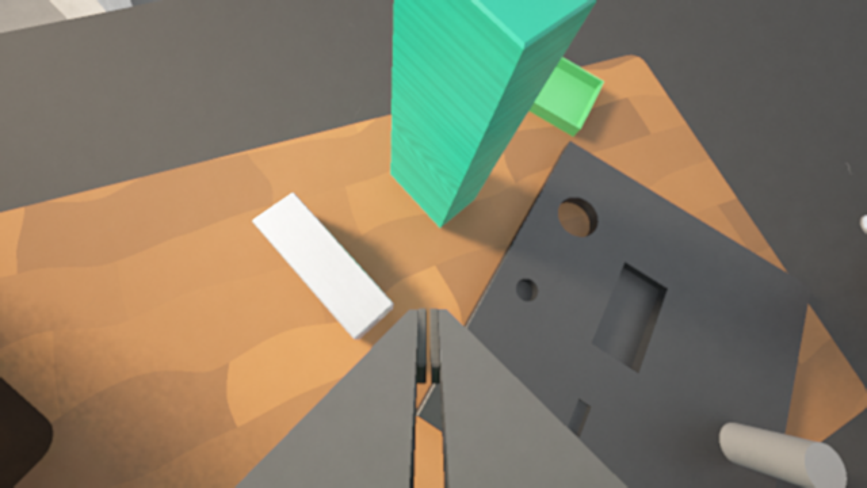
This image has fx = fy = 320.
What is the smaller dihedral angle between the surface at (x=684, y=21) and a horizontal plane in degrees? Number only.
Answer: 0
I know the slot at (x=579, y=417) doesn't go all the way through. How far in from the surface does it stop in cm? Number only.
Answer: 0.3
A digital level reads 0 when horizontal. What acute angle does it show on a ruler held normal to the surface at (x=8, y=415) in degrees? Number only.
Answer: 0
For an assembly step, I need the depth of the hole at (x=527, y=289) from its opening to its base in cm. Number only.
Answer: 0.8
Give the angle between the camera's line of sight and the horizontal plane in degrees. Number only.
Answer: 71
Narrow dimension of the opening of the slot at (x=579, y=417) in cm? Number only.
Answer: 0.8
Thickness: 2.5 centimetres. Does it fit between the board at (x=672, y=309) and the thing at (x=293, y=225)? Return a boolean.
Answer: True
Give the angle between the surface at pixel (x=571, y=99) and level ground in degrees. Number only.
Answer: 0
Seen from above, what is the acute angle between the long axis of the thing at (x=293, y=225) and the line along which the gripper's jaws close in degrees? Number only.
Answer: 47
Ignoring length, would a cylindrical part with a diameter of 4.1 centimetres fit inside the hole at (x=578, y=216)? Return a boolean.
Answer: False
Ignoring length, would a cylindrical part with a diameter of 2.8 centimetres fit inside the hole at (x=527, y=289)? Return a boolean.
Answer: False
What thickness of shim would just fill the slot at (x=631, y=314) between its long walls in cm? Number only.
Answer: 3.2
